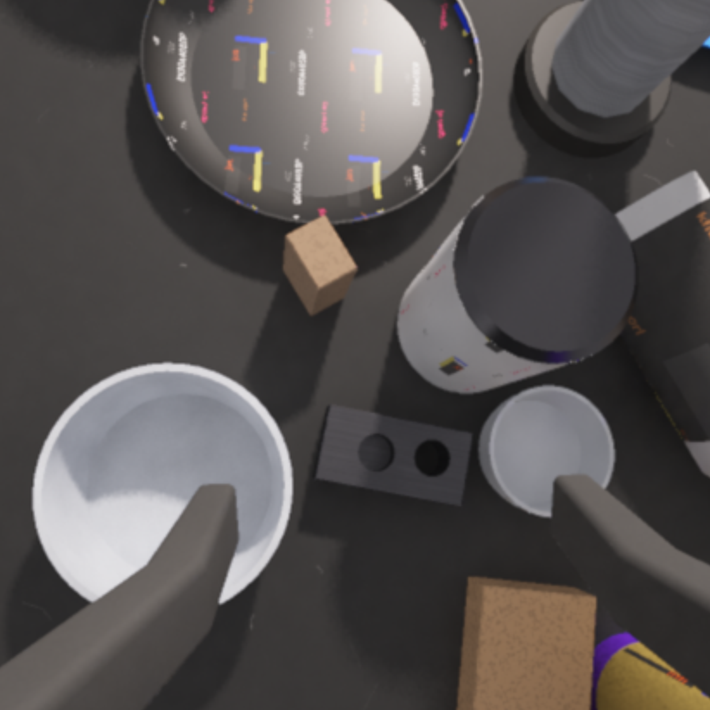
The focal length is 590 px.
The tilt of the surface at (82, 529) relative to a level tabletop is 82°.
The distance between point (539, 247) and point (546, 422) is 5.2 inches.
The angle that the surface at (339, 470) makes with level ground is 0°.
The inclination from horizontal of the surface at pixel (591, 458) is 81°.
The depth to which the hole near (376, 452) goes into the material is 0.5 inches.
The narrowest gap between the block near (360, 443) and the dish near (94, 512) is 0.6 inches.
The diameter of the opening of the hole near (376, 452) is 0.7 inches.
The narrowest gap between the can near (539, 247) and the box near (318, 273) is 1.2 inches.
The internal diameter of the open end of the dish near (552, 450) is 2.4 inches.
